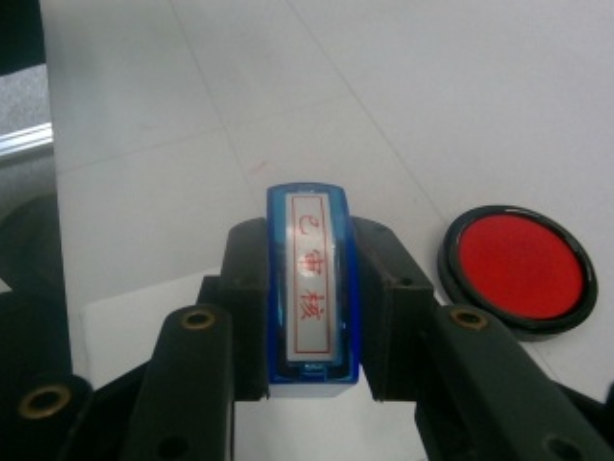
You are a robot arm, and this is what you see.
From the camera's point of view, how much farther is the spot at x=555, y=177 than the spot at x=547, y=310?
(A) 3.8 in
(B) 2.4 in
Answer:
B
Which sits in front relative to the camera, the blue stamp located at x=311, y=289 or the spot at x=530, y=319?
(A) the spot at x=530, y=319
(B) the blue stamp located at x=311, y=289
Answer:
B
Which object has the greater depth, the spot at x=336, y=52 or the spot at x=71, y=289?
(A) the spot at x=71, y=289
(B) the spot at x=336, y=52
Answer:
B
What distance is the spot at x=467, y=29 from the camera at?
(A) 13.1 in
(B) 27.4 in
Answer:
A
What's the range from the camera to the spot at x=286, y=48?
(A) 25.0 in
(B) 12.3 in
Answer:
B
